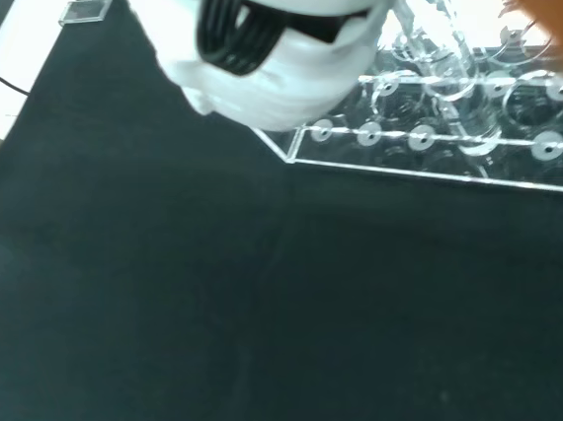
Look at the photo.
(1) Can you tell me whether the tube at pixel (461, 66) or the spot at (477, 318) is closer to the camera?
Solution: The spot at (477, 318)
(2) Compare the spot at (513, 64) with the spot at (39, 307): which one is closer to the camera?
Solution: The spot at (513, 64)
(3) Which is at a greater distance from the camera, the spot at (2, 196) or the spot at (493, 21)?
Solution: The spot at (2, 196)
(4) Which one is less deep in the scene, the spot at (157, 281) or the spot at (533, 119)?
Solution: The spot at (533, 119)
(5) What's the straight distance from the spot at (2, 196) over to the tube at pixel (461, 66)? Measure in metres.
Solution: Approximately 0.280 m
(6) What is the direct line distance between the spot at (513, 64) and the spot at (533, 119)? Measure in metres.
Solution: Approximately 0.026 m
